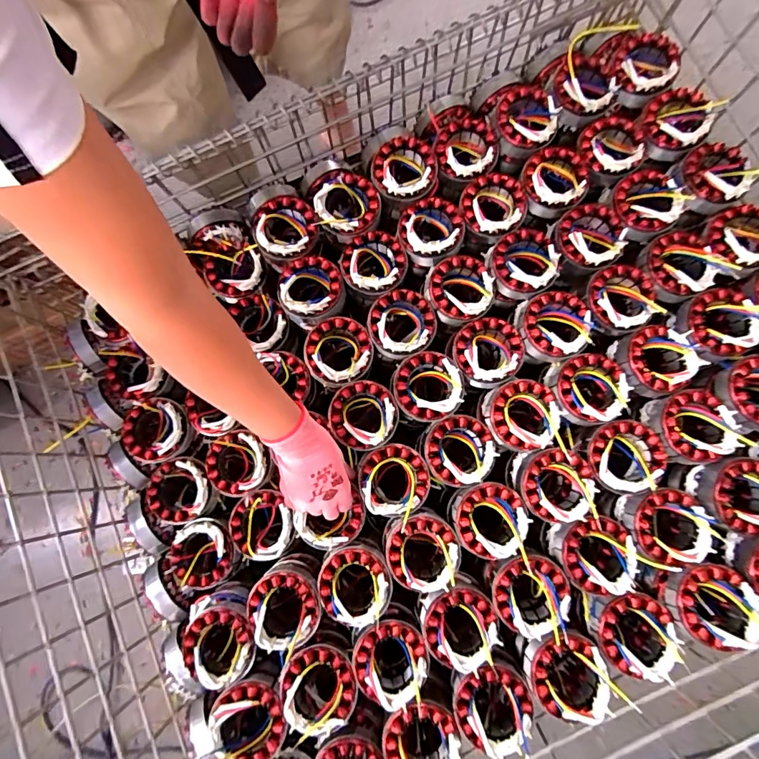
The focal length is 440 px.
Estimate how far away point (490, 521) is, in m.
0.51
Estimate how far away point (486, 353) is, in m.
0.54
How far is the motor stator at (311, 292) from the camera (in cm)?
59.6
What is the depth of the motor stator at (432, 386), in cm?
55.9
